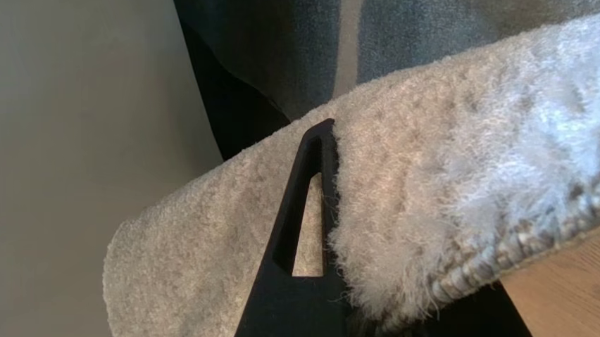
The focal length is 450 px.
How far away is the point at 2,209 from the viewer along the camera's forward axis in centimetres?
24.2

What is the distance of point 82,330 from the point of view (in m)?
0.358

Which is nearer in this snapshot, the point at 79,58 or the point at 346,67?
the point at 79,58

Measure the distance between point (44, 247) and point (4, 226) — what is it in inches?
1.28

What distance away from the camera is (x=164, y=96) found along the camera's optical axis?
0.268 metres

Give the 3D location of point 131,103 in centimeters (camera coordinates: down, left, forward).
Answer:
(-3.6, 9.3, 25.5)

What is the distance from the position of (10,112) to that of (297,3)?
22.7cm

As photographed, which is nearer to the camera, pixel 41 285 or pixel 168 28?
pixel 168 28

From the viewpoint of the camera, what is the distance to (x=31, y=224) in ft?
0.855

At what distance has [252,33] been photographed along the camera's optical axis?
44.9 cm

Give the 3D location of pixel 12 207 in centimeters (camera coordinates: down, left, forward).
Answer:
(2.0, 15.0, 24.5)

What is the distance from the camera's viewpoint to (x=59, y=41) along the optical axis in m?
0.208

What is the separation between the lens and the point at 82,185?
0.268 metres

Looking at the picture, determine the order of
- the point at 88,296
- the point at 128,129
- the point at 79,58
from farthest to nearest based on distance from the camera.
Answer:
the point at 88,296 → the point at 128,129 → the point at 79,58

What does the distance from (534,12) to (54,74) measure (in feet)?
0.756

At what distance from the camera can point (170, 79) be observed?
0.862ft

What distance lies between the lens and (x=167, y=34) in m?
0.245

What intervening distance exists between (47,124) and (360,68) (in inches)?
8.55

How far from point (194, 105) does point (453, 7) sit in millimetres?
169

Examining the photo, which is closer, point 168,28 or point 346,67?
point 168,28

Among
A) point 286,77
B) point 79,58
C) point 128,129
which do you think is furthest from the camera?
point 286,77

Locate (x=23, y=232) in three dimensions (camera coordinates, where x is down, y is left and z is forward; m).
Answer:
(0.036, 0.154, 0.261)

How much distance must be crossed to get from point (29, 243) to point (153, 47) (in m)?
0.134
